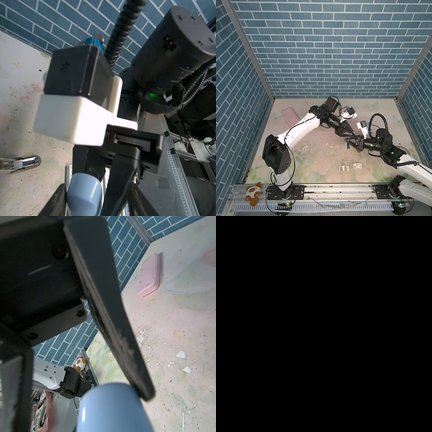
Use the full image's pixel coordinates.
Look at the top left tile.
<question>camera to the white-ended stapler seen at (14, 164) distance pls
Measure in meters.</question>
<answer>0.270 m</answer>
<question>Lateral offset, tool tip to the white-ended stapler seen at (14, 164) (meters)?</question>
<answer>Left by 0.180 m</answer>
